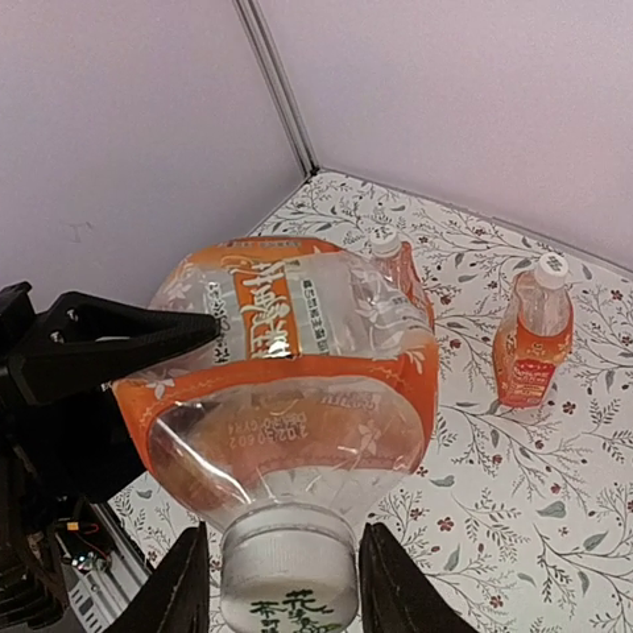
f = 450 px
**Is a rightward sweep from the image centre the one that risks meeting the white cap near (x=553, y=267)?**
yes

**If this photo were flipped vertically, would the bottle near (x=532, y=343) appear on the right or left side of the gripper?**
right

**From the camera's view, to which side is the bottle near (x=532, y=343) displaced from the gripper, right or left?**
right

